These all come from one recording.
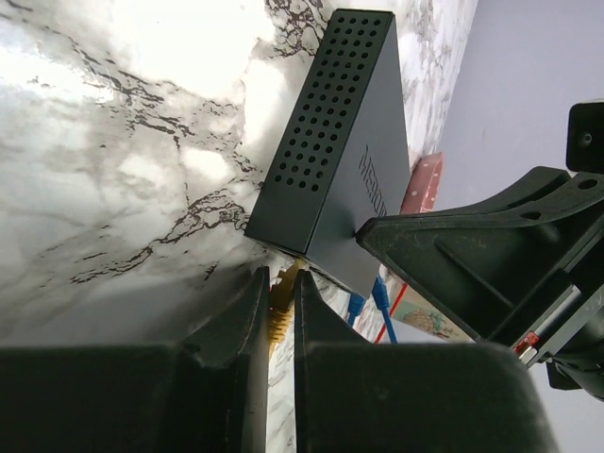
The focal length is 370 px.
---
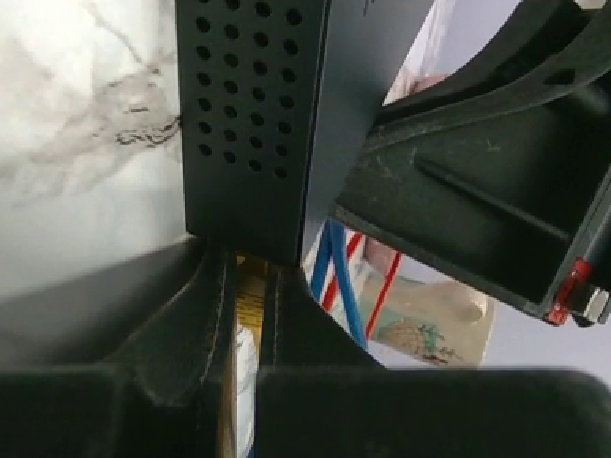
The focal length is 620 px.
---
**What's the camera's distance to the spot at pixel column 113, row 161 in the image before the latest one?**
approx. 7.7 centimeters

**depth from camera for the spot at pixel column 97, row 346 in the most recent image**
approx. 10.7 centimeters

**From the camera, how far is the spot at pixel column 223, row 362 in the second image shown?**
approx. 8.2 centimeters

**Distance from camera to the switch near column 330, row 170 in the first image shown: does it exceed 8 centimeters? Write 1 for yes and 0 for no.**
1

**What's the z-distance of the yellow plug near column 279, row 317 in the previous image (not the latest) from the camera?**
approx. 9.4 centimeters

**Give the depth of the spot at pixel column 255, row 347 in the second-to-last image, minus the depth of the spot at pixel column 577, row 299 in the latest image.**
-10.4 centimeters

